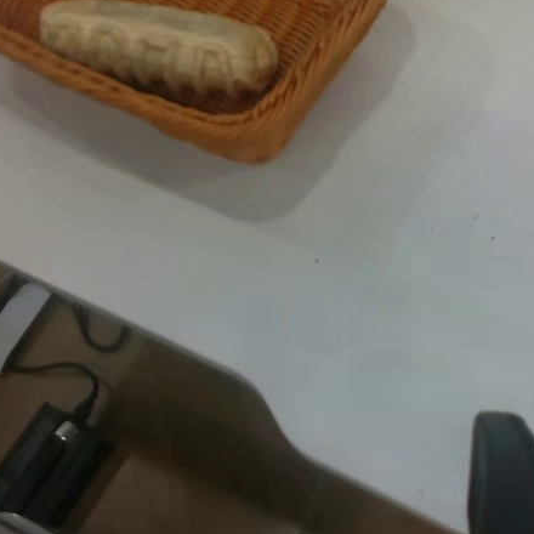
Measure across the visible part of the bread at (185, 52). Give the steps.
Physical size ≈ 13.9 cm
Edges: (40, 28), (275, 68)
Size in the image = √((275 - 40)² + (68 - 28)²) = 238 px
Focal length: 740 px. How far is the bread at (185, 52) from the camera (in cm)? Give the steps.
Depth = focal length · physical size / size in the image = 740 · 13.9 / 238 = 43.2 cm
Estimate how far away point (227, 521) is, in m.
1.083
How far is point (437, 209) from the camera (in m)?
0.457
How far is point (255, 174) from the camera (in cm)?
47.0
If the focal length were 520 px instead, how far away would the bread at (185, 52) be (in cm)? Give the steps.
Depth = focal length · physical size / size in the image = 520 · 13.9 / 238 = 30.4 cm
